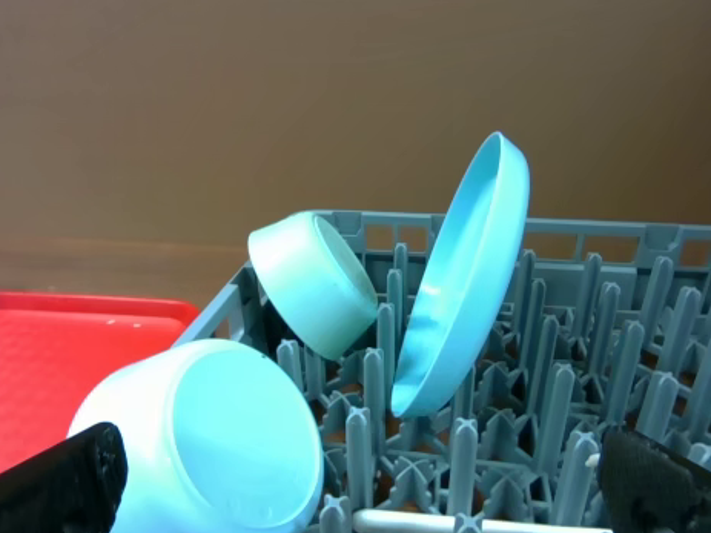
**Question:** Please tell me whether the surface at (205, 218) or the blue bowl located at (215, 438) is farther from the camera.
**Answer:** The surface at (205, 218)

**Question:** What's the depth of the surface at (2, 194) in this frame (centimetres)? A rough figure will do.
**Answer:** 71 centimeters

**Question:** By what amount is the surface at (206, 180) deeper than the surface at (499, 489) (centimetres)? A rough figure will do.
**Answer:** 37 centimeters

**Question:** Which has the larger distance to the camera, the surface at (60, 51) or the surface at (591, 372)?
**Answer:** The surface at (60, 51)

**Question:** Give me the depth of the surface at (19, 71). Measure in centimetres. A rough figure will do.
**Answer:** 63 centimeters

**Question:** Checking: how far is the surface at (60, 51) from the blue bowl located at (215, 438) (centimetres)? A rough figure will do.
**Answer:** 60 centimeters

